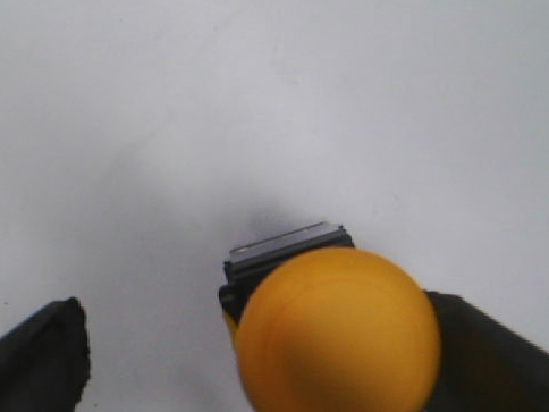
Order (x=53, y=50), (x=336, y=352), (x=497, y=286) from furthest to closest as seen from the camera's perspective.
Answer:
(x=497, y=286), (x=53, y=50), (x=336, y=352)

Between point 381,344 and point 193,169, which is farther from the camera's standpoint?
point 193,169

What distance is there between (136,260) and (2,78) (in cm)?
6.8

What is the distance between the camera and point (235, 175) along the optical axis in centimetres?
17.5

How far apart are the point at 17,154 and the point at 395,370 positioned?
127 mm

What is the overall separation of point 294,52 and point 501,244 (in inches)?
3.61

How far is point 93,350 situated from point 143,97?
81 mm

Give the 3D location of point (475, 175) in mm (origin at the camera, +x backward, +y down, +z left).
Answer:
(-184, -10, -65)

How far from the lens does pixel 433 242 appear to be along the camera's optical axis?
184mm

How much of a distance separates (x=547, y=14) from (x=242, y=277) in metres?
0.131

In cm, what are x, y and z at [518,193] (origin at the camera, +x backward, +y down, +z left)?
(-18.6, -0.4, -7.9)

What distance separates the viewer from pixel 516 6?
0.183 m

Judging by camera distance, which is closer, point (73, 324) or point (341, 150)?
point (73, 324)

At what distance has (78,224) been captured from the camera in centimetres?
17.0

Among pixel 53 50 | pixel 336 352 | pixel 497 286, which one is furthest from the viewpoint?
pixel 497 286

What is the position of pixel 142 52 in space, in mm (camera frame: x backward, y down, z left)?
(-170, -47, 41)

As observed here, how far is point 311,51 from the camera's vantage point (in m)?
0.176

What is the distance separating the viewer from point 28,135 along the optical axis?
0.167m

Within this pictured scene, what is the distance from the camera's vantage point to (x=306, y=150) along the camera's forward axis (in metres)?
0.178

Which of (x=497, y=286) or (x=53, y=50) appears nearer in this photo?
(x=53, y=50)

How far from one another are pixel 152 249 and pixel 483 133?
112 millimetres

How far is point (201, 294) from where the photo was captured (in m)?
0.176

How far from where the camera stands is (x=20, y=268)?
0.169 metres
